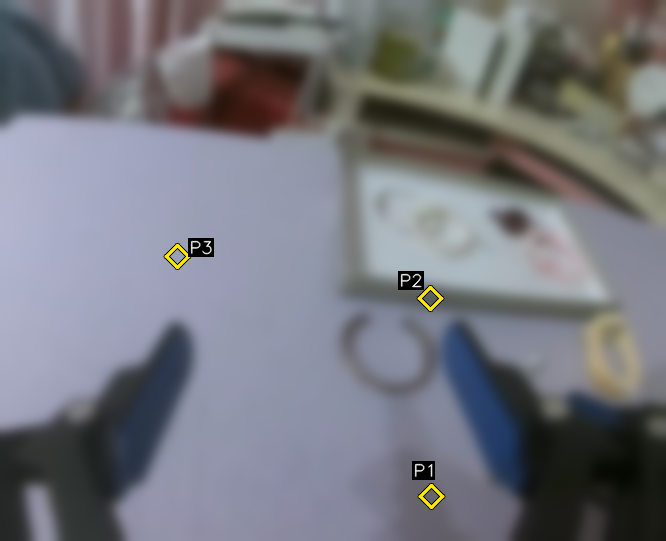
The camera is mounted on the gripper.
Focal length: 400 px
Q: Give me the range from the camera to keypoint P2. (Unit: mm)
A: 314 millimetres
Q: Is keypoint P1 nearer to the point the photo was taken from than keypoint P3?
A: yes
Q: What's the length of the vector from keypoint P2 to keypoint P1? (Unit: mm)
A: 155 millimetres
